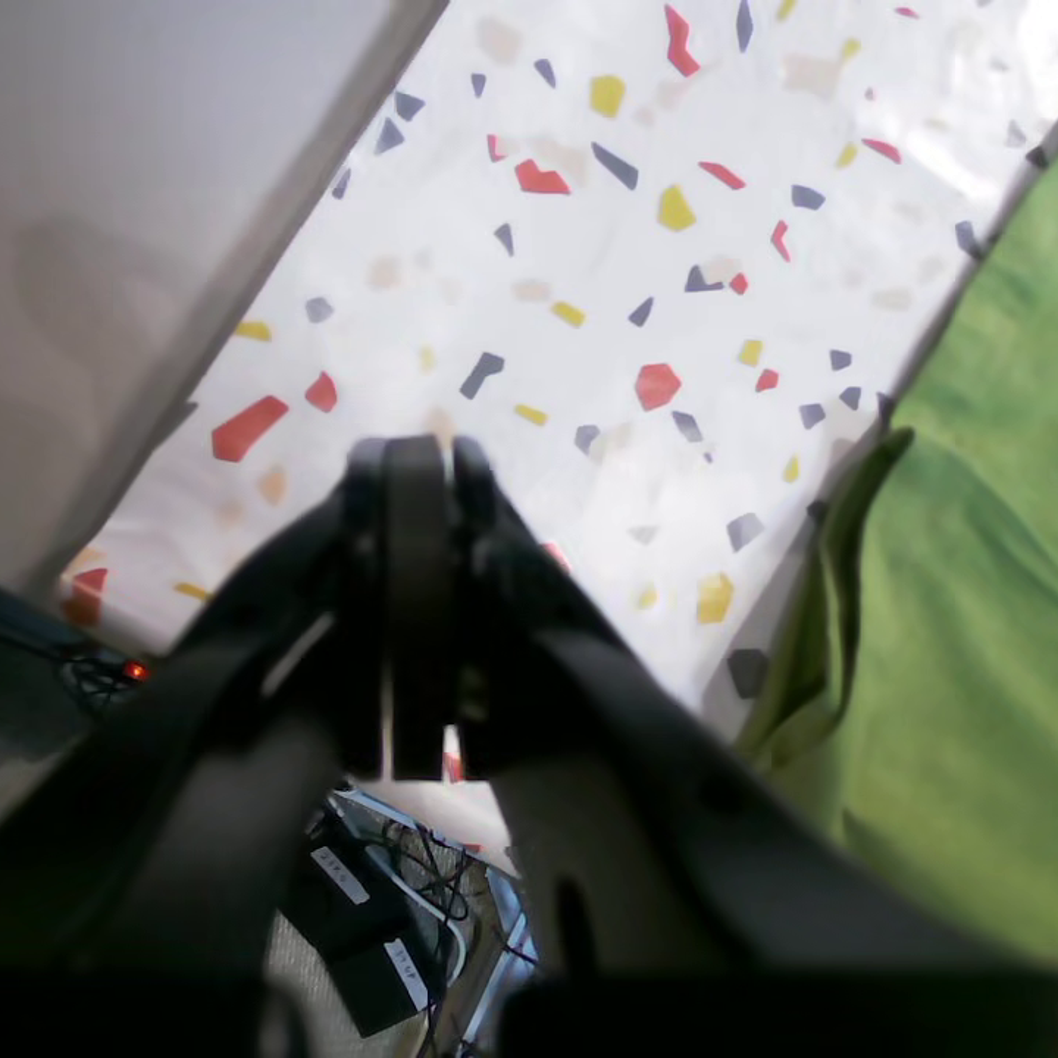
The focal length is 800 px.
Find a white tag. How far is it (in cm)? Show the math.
Location: (398, 952)
Opposite edges: (392, 941), (425, 1007)
Span in pixels = √((425 - 392)² + (1007 - 941)²) = 74 px
True span ≈ 8.5 cm
Distance = focal length × true span / span in pixels = 800 × 8.5 / 74 = 91.9 cm
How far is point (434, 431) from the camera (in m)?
0.21
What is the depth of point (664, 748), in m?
0.07
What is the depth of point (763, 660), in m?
0.22
